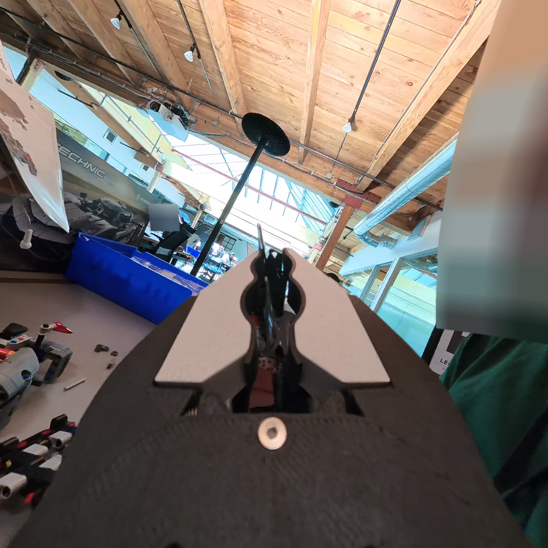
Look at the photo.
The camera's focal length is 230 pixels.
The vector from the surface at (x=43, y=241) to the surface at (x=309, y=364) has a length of 60 cm.
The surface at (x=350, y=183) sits 433 cm from the camera.
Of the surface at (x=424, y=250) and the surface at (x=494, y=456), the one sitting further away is the surface at (x=424, y=250).
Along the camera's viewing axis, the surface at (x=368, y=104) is 288 cm out.
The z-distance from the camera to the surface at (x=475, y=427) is 25 cm.
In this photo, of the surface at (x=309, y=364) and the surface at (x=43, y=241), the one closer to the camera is the surface at (x=309, y=364).
